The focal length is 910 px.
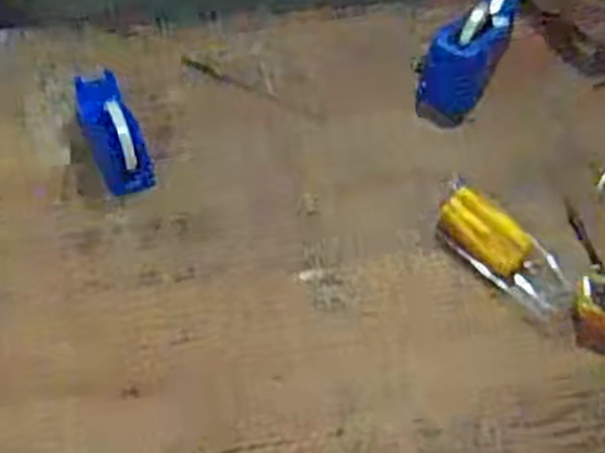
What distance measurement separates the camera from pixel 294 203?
46.26 inches

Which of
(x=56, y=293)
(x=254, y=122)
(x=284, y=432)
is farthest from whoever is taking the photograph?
(x=254, y=122)

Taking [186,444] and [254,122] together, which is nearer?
[186,444]

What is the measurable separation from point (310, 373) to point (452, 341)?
17.9cm

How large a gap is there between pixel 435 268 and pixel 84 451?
1.576 ft

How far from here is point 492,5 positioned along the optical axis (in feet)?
4.329

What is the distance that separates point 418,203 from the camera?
1244 mm

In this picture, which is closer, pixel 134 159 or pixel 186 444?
pixel 186 444

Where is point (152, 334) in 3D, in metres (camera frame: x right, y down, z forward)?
(-0.185, 0.133, 1.112)

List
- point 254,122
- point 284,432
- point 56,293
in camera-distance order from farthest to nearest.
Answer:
point 254,122 → point 56,293 → point 284,432

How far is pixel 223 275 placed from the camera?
1.150 m

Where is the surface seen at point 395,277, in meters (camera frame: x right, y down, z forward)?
(0.116, 0.064, 1.145)

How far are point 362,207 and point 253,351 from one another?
0.261 metres

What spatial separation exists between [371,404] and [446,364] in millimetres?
110

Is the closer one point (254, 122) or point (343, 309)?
point (343, 309)

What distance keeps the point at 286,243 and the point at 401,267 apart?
149 mm

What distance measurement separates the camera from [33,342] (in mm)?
1091

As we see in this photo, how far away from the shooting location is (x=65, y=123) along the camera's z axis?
4.132 ft

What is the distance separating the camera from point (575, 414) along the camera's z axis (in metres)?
1.042

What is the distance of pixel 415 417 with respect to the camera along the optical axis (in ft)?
3.379

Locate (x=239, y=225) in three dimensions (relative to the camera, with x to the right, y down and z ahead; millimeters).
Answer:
(-81, -1, 1176)

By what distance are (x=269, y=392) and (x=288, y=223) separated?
0.227 metres

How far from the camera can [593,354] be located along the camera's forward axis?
42.51 inches
